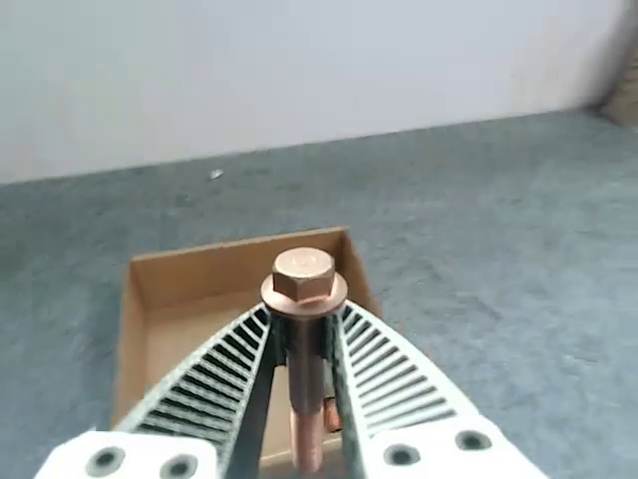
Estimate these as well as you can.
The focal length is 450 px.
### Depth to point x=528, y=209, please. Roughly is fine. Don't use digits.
Forty-four centimetres.

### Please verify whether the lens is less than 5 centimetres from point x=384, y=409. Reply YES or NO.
NO.

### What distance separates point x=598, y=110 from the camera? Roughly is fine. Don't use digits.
Fifty-nine centimetres.

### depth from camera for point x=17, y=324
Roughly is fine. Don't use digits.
Thirty-two centimetres.

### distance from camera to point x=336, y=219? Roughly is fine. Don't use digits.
Forty-two centimetres.

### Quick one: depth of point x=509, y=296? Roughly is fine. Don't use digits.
Thirty-six centimetres.

